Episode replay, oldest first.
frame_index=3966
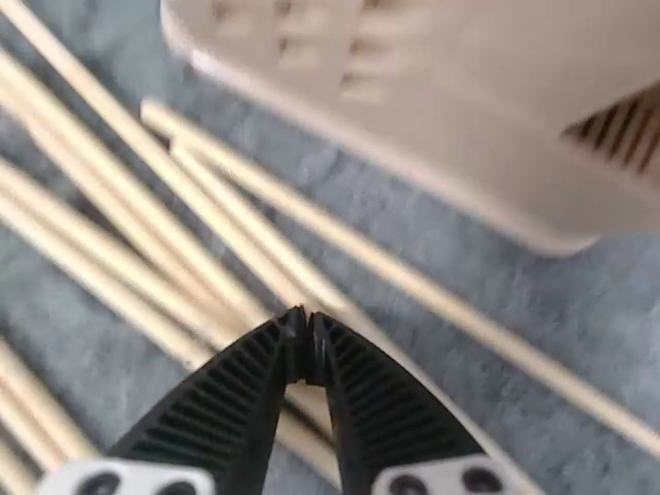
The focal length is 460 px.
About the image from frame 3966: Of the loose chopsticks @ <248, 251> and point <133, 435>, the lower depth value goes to point <133, 435>.
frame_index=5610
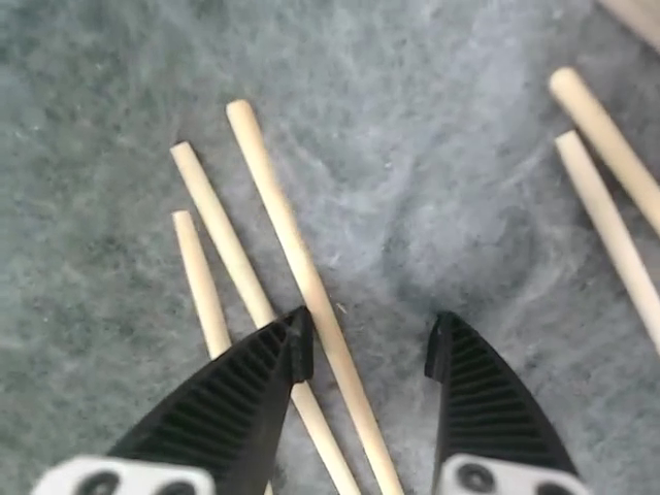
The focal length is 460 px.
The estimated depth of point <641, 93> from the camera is ten centimetres.
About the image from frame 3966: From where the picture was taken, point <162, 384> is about thirteen centimetres away.
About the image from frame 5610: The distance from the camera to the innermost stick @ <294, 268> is eleven centimetres.
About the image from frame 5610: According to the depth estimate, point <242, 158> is eleven centimetres from the camera.
